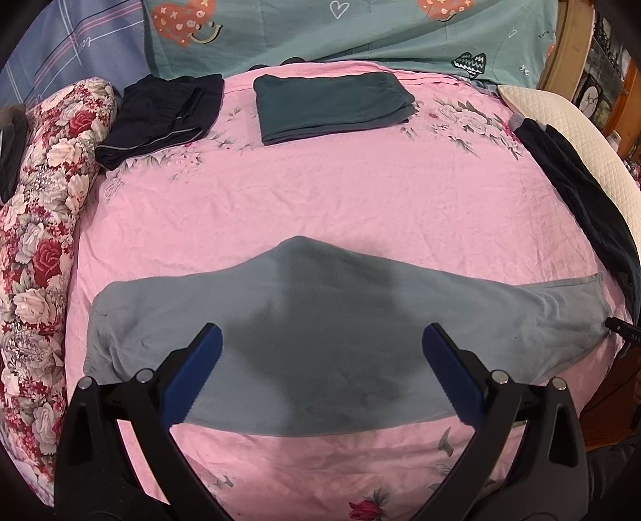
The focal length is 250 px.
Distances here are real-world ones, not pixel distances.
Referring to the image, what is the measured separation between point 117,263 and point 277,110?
1.069 ft

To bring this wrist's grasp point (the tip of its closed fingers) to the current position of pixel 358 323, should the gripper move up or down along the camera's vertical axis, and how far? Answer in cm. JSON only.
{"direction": "down", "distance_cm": 2.5}

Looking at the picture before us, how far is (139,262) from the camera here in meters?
0.246

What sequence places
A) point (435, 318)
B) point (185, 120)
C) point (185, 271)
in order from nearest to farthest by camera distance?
point (435, 318)
point (185, 271)
point (185, 120)

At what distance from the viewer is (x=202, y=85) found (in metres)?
0.362

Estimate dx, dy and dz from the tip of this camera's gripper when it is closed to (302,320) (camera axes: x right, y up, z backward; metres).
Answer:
(-0.016, -0.023, -0.082)

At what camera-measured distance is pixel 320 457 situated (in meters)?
0.152

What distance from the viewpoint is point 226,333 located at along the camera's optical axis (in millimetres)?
203

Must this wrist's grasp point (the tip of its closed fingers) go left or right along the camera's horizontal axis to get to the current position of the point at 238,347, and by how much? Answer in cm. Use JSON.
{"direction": "left", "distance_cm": 7.2}

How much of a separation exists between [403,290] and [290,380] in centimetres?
13.1

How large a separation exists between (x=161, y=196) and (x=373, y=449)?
0.390 m

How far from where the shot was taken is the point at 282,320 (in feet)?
0.694

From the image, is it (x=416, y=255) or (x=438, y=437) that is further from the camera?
(x=416, y=255)

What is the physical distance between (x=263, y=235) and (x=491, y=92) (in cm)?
77.5

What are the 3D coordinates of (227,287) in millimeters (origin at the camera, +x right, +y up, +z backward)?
(-89, -31, -222)

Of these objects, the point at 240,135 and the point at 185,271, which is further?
the point at 240,135

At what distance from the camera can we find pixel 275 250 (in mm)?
237

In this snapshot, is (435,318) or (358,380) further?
(435,318)

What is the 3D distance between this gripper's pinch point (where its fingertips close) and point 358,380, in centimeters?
9.3

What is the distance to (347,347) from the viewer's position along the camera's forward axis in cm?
20.0

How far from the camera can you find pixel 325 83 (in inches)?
14.32

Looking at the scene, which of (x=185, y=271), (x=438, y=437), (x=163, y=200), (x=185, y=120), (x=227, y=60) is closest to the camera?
(x=438, y=437)

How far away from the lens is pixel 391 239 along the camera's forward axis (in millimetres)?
260

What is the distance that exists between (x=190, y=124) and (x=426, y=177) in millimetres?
389

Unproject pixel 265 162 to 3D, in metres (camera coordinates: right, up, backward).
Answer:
(-0.075, 0.127, -0.317)

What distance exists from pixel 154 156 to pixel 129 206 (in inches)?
4.16

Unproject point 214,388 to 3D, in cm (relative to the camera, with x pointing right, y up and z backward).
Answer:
(-9.3, -11.6, -17.9)
